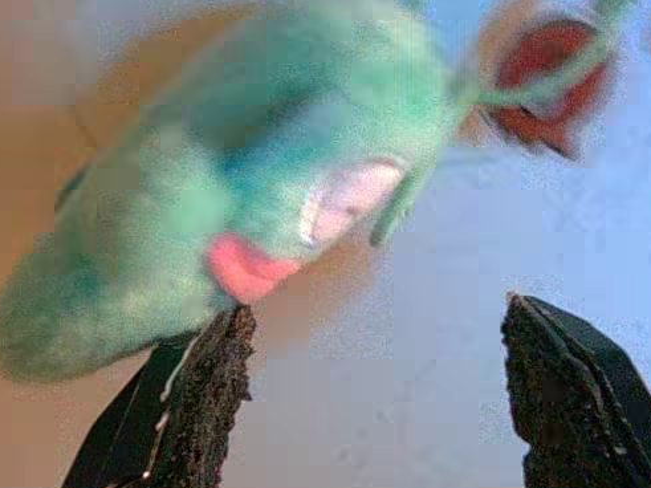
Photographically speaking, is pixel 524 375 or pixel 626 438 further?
pixel 524 375

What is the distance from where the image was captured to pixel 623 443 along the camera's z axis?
0.074 meters

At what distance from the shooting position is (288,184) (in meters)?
0.086

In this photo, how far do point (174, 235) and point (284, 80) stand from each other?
0.031 metres

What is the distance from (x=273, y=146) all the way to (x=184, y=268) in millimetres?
24

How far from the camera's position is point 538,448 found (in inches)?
3.81

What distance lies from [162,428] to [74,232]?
0.119ft

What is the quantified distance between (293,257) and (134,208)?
27 millimetres

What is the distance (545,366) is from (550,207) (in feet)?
0.216

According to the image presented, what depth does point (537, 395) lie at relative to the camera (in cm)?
9.7

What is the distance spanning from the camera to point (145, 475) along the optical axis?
0.227ft

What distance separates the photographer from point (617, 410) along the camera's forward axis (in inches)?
3.01

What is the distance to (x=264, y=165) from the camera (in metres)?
0.085

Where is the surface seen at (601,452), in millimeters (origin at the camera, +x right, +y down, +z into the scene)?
(39, 29, 76)

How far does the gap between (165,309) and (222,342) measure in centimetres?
1.2

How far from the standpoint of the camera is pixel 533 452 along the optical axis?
0.100 m

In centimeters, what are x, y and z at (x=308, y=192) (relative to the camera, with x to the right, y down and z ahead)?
(-0.3, -0.8, 8.7)

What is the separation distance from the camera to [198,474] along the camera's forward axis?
85 millimetres

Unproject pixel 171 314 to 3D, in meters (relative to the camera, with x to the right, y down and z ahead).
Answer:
(-0.026, 0.012, 0.089)
